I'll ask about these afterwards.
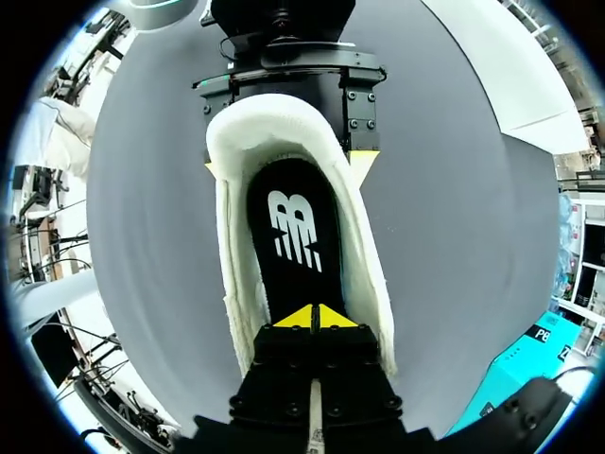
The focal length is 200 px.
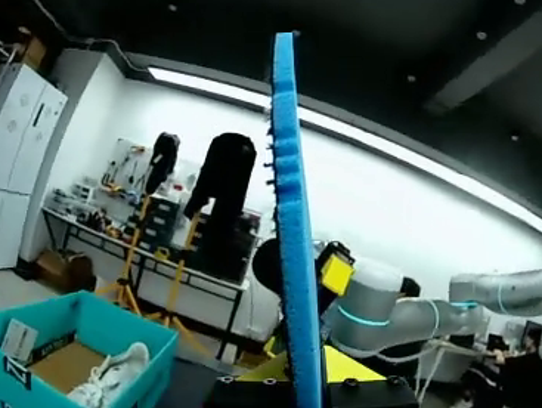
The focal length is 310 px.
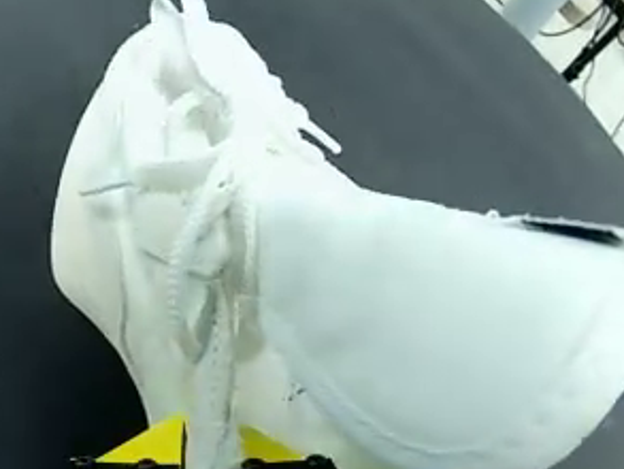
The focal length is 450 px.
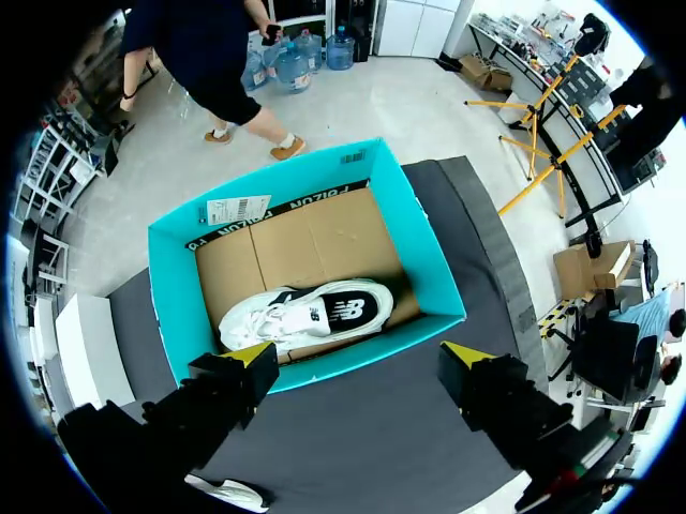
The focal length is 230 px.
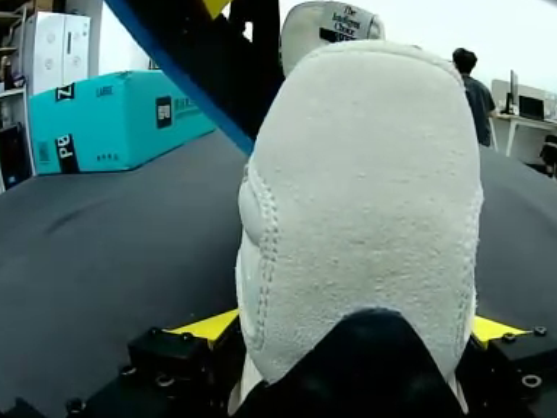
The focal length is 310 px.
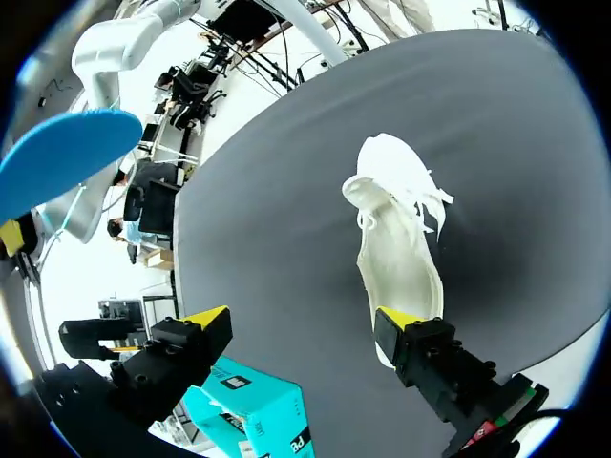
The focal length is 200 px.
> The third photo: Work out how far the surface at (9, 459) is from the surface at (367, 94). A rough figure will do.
about 305 mm
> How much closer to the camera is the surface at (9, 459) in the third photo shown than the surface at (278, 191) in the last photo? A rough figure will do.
250 mm
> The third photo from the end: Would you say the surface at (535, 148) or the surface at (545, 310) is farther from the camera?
the surface at (535, 148)
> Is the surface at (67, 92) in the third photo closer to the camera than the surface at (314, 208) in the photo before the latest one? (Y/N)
N
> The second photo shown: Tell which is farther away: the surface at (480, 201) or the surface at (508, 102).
the surface at (480, 201)
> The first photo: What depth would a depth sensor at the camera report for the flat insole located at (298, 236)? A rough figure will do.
about 133 mm
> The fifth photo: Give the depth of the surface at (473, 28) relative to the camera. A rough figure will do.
about 2389 mm
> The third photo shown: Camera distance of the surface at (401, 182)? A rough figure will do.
about 280 mm
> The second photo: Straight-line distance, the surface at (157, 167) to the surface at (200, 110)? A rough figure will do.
about 1204 mm
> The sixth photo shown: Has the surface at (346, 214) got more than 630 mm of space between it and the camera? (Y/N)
N
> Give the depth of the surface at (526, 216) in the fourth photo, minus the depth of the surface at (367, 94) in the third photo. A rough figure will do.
1079 mm
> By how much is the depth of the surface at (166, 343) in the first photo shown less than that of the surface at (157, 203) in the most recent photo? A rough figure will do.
1295 mm
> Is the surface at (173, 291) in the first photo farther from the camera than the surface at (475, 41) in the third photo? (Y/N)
N
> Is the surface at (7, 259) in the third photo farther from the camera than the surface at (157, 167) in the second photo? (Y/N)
N
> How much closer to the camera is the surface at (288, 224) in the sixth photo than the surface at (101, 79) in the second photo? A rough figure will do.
2618 mm
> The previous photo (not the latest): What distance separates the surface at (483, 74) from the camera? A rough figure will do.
about 2569 mm
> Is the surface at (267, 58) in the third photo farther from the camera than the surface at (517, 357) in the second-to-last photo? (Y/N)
Y
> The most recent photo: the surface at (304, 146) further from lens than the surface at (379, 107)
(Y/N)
Y
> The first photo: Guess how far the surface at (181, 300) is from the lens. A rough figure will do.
about 170 mm
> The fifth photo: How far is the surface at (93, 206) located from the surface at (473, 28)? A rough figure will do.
about 3633 mm
